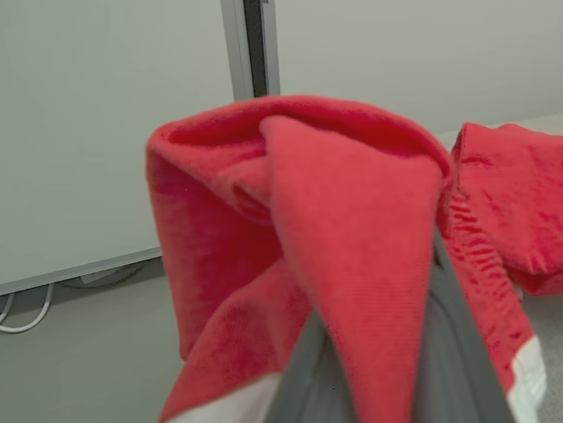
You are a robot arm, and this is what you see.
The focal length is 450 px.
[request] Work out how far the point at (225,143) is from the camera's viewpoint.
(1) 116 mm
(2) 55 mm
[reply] 1
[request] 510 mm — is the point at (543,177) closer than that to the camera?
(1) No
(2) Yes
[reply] 2
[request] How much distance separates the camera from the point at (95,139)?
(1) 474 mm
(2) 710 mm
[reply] 2
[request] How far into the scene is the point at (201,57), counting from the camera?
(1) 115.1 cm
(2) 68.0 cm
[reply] 2
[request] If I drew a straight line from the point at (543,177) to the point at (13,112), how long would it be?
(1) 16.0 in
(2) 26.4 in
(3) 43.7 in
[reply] 2
